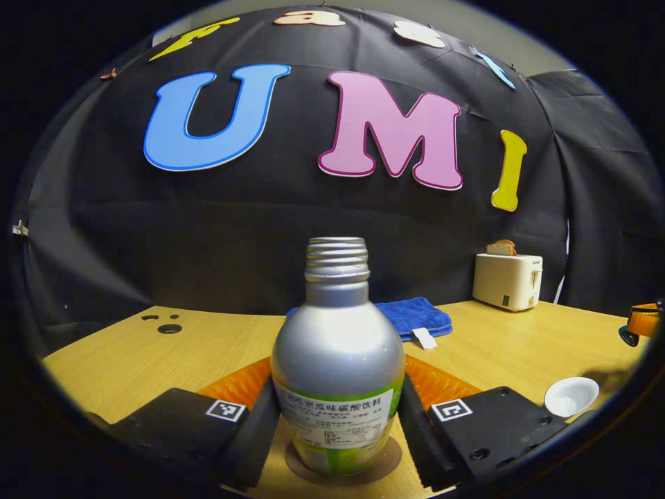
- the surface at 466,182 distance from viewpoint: 18 inches
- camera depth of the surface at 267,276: 16 inches
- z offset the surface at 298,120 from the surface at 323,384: 11 inches
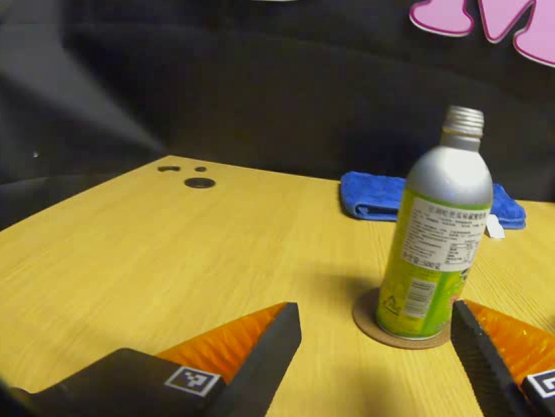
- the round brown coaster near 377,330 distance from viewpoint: 10 inches
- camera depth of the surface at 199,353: 4 inches
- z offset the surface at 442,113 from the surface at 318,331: 9 inches
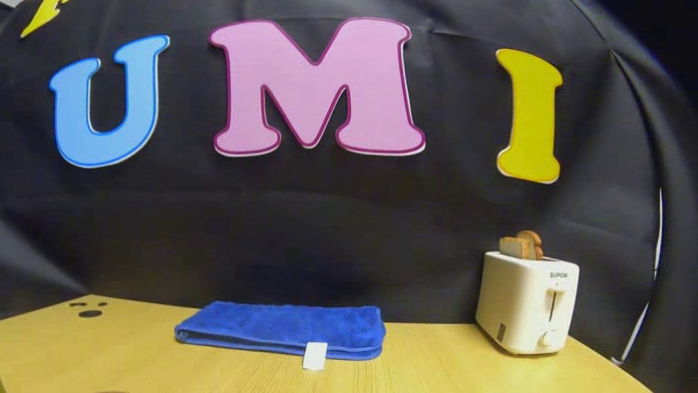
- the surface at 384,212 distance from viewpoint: 23 inches
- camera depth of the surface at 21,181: 20 inches
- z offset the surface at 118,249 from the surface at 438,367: 7 inches
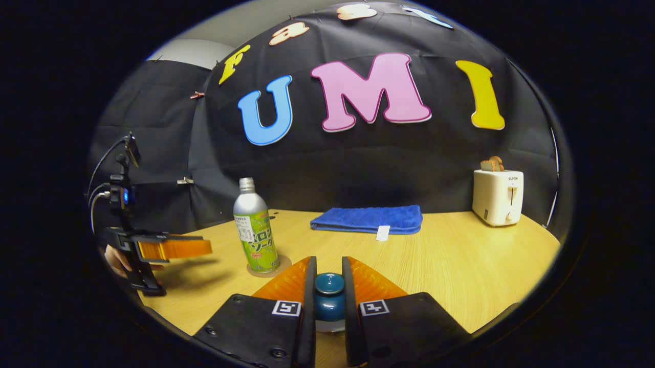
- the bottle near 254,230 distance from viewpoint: 9 inches
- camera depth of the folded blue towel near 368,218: 20 inches
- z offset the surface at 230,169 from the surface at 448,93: 20 inches
